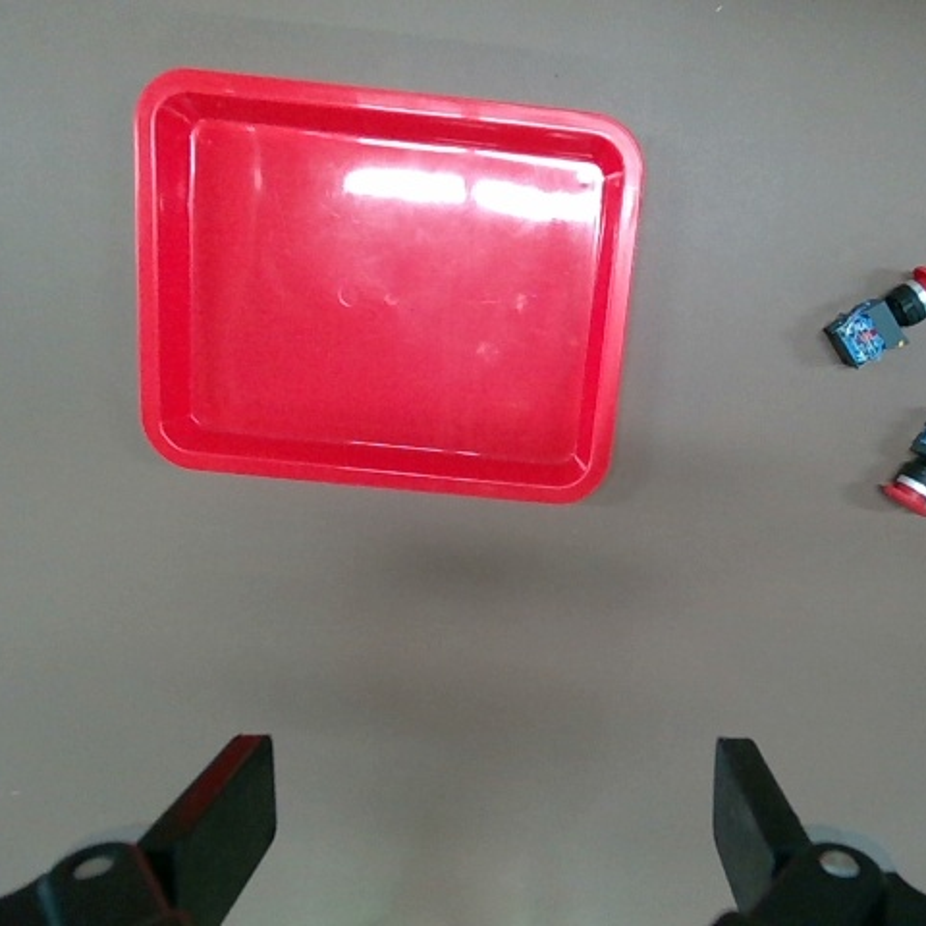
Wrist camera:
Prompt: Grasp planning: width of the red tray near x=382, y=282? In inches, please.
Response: Maybe 13.0 inches.

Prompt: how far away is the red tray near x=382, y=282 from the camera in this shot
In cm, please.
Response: Around 53.0 centimeters.

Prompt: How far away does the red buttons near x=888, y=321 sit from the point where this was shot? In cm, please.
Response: Somewhere near 51.4 centimeters.

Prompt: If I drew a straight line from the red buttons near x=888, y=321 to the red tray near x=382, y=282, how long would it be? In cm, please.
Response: Approximately 35.4 centimeters.

